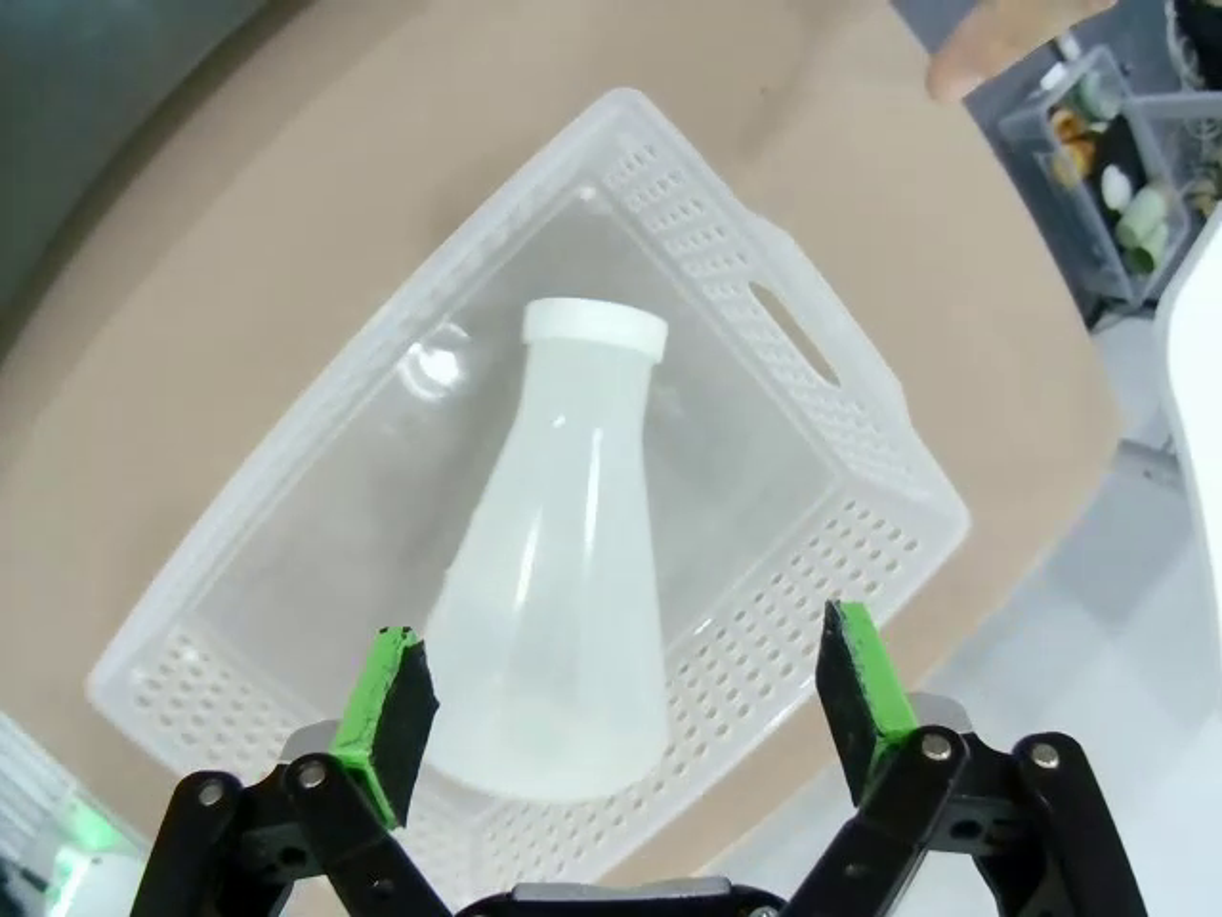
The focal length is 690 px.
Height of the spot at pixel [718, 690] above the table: 42 millimetres.
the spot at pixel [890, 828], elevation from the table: 229 millimetres.
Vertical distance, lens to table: 282 millimetres.
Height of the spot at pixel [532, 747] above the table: 85 millimetres.
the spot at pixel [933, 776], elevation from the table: 223 millimetres.
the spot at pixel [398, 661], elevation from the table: 166 millimetres.
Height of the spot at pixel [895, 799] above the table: 225 millimetres.
